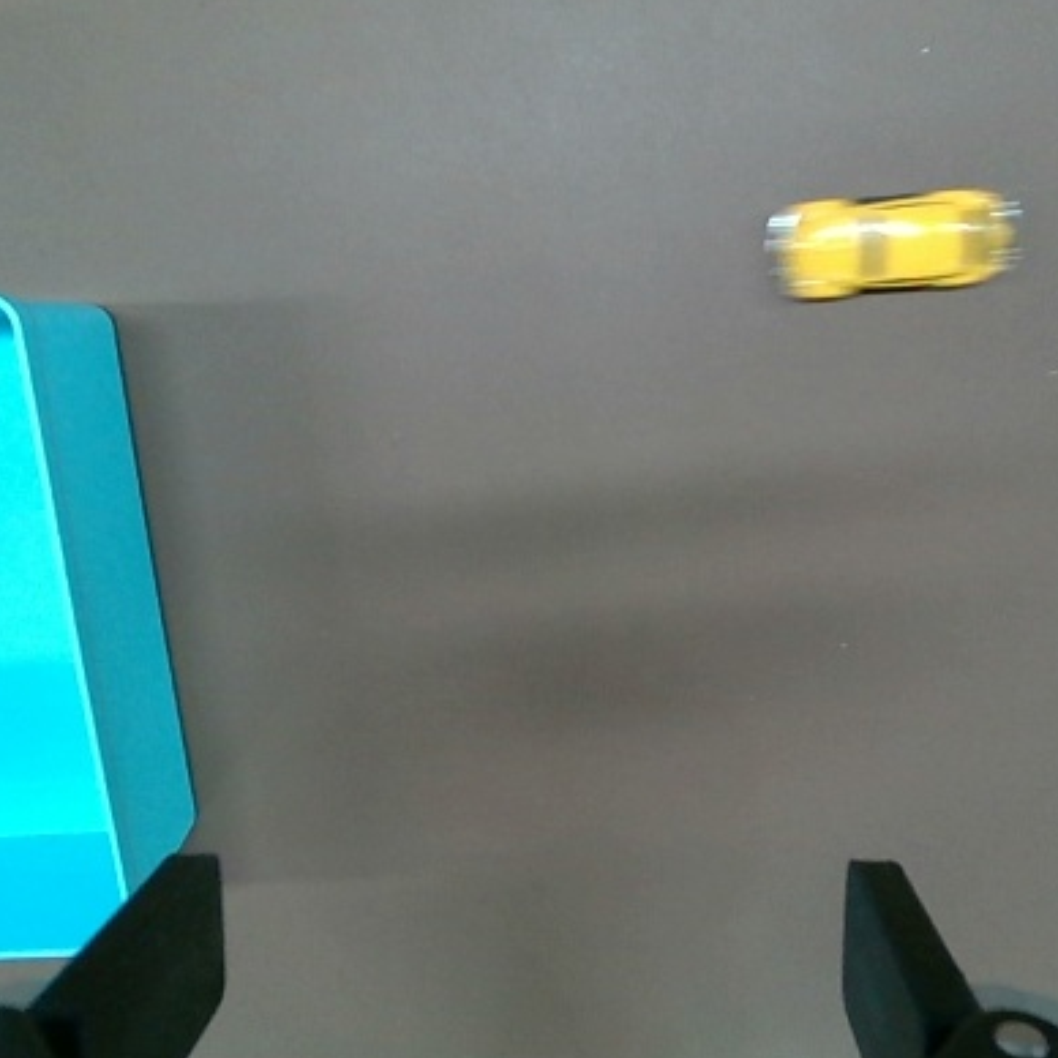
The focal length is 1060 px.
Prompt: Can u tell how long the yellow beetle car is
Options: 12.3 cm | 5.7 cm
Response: 12.3 cm

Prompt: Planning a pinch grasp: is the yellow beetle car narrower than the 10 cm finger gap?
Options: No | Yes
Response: Yes

